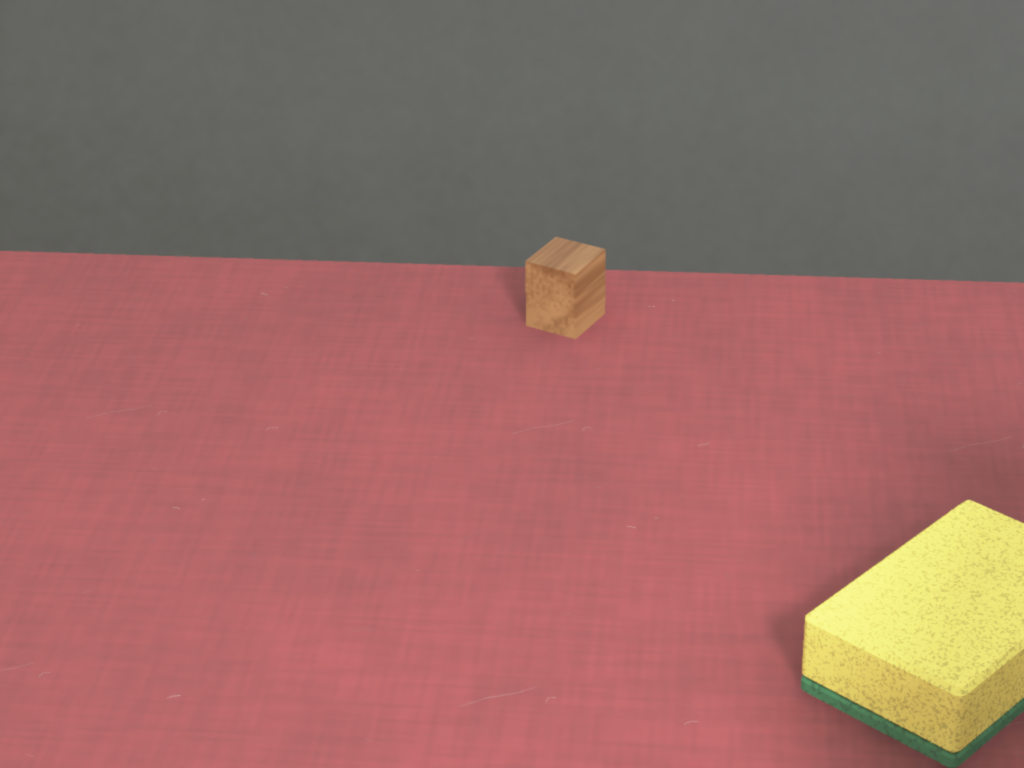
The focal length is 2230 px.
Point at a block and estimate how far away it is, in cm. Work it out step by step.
Location: (565, 287)
Opposite edges: (564, 335), (565, 239)
Size in pixels = sqrt((565 - 564)^2 + (335 - 239)^2) = 96 px
True size ≈ 4.6 cm
Depth = focal length * true size / size in pixels = 2230 * 4.6 / 96 = 106.9 cm
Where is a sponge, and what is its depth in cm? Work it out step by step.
Location: (929, 637)
Opposite edges: (880, 561), (1001, 729)
Size in pixels = sqrt((1001 - 880)^2 + (729 - 561)^2) = 207 px
True size ≈ 7.5 cm
Depth = focal length * true size / size in pixels = 2230 * 7.5 / 207 = 80.8 cm
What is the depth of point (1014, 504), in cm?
91.5
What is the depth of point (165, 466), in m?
0.95
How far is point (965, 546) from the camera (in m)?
0.83
